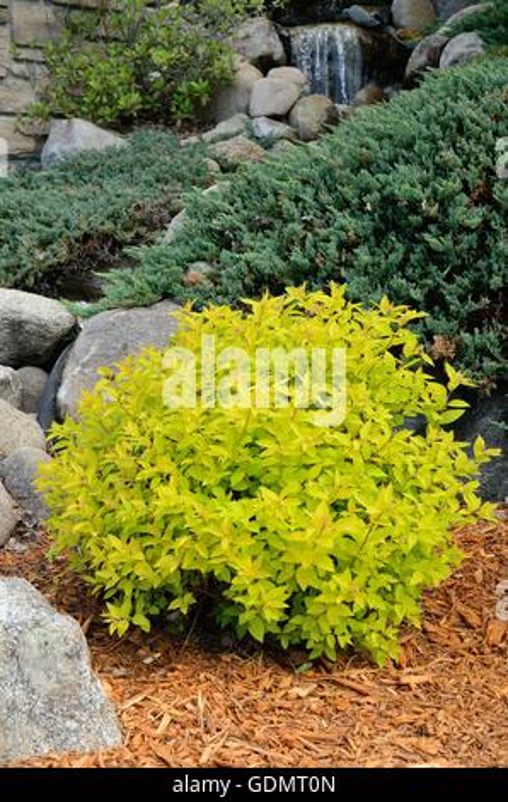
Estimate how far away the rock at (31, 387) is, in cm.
596.5
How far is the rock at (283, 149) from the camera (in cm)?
615.6
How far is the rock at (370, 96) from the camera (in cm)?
1143.4
